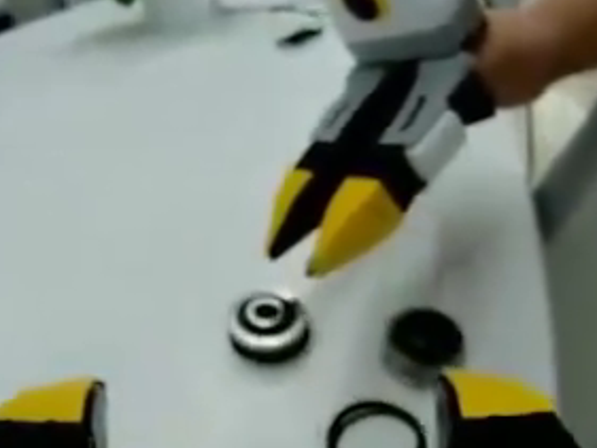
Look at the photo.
Prompt: how far away is the point at x=538, y=64 from the camera in this shot
Response: Approx. 245 mm.

Prompt: Could you estimate how far the point at x=459, y=389 is from the camera?
Response: Approx. 101 mm.

Prompt: Which is further off, the point at x=500, y=130 or the point at x=230, y=425?
Response: The point at x=500, y=130.

Prompt: Could you work out the distance between the point at x=459, y=389 and the point at x=538, y=64?
Response: Approx. 229 mm.

Prompt: What's the z-distance of the point at x=79, y=147 from the camera?
Response: Approx. 415 mm.

Prompt: More than 800 mm between the camera and the point at x=173, y=64?
Response: Nope.

Prompt: Estimate how far the point at x=302, y=393 lies from the point at x=173, y=64 in the physical scene.
Response: Approx. 550 mm.

